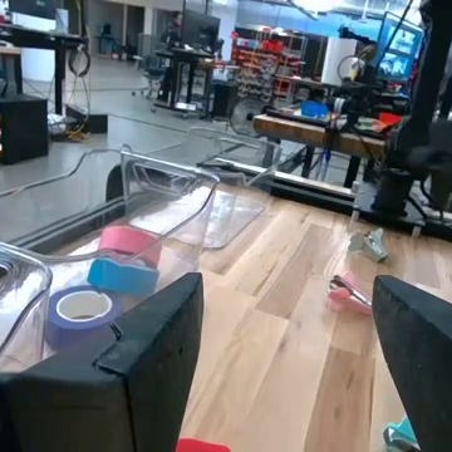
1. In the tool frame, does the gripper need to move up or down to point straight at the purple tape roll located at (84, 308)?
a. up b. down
b.
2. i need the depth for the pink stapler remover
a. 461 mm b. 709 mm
a.
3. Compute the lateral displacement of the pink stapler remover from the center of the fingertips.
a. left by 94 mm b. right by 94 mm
b.
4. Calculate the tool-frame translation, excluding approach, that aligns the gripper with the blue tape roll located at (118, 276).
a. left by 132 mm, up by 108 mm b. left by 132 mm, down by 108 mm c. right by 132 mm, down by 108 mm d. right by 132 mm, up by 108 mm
b.
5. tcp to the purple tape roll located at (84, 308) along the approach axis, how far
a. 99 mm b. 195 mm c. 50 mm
b.
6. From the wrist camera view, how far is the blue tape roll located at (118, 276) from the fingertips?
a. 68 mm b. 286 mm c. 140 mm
b.
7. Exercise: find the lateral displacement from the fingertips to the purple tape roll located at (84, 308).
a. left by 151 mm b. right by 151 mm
a.
